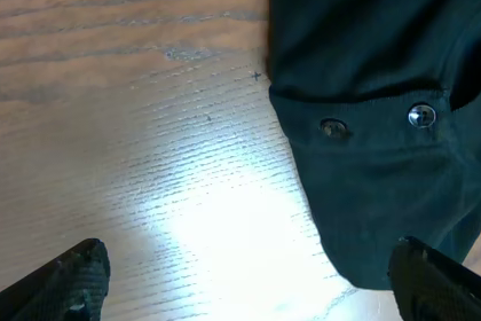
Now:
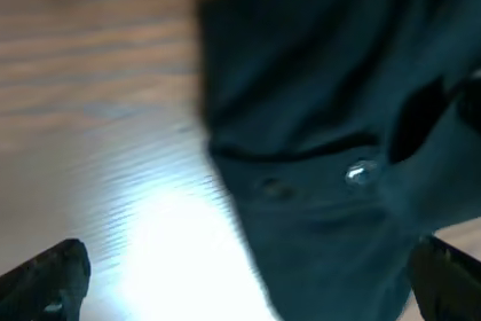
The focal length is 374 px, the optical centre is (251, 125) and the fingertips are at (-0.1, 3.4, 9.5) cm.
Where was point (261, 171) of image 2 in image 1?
[320, 113]
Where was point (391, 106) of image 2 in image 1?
[456, 50]
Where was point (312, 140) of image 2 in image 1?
[372, 83]
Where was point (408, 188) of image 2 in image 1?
[472, 136]
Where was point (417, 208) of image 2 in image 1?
out of view
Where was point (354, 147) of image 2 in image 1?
[415, 90]
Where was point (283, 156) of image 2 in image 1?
[342, 98]
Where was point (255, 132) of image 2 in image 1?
[316, 75]
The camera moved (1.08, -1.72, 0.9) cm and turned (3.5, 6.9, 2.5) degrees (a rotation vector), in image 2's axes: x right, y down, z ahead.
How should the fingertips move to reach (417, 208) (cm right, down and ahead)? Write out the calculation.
Match in image 1: out of view, so can't triangulate
Depth ≈ 24.3 cm
Right of the camera = (x - centre x) × depth / focal length = (417 - 251) × 24.3 / 374 = 10.8 cm
Down from the camera = (y - centre y) × depth / focal length = (208 - 125) × 24.3 / 374 = 5.4 cm
Offset = (right, down, depth) - fingertips = (10.8, 5.4, 24.3) - (-0.1, 3.4, 9.5) = (10.9, 2.0, 14.8) cm
Between the fingers? no
